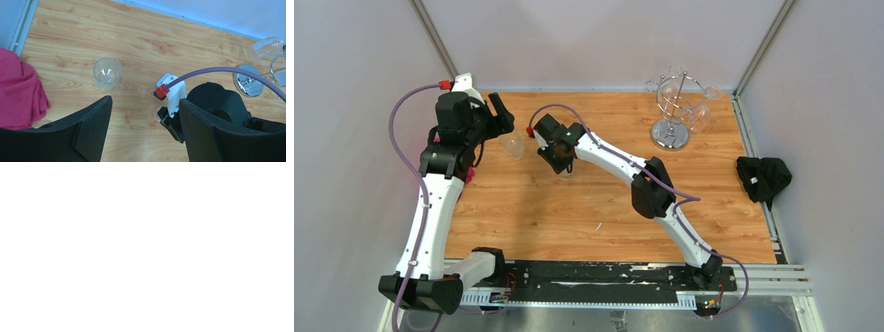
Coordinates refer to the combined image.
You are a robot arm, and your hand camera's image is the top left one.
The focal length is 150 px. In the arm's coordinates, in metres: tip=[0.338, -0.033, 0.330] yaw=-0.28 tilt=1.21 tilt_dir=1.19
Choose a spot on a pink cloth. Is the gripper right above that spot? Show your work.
Pink cloth: pixel (20, 91)
Where the gripper would land: (117, 120)
Offset right in the picture ≈ -0.246 m
Offset up in the picture ≈ 0.054 m
Picture right, in the arm's axes = (cos(yaw), sin(yaw)) = (cos(-0.28), sin(-0.28)) = (0.961, -0.276)
Picture up, in the arm's axes = (-sin(yaw), cos(yaw)) = (0.276, 0.961)
Move = offset right × picture right + offset up × picture up = -0.246 × (0.961, -0.276) + 0.054 × (0.276, 0.961) = (-0.222, 0.120) m
New position = tip + move = (0.338, -0.033) + (-0.222, 0.120) = (0.116, 0.087) m
Distance to move = √((-0.222)² + 0.120²) = 0.252 m
Lined up (within 0.02 m)? 0.252 ≥ 0.02, so no
